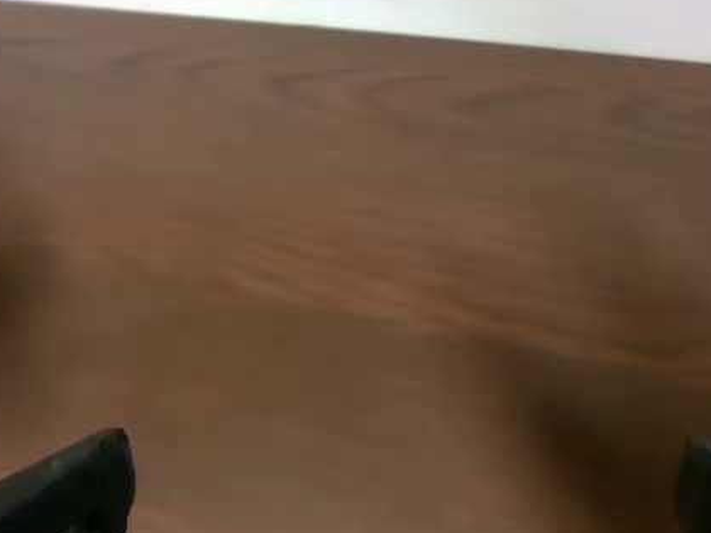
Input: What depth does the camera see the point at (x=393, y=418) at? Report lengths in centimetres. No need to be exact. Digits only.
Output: 35
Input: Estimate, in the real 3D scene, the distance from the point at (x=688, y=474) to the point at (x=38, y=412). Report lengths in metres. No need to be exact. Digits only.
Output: 0.42
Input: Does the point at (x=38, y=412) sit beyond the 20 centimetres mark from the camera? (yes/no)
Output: yes
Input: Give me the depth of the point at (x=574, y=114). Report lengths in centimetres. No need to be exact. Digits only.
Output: 49
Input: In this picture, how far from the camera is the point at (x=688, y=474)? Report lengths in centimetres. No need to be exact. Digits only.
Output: 9
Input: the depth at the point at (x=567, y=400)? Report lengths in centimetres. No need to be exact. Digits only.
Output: 34
